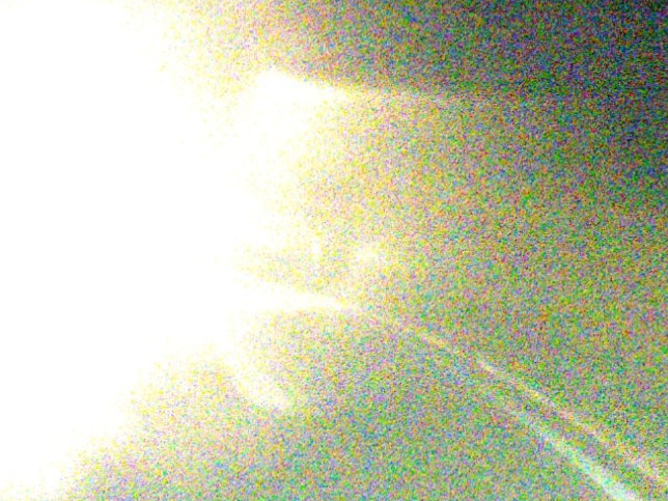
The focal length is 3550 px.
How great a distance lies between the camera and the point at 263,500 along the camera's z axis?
1739 centimetres

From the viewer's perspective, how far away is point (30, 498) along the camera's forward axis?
701 inches

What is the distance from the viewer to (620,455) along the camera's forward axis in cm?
2094

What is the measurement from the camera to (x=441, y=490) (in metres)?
19.0
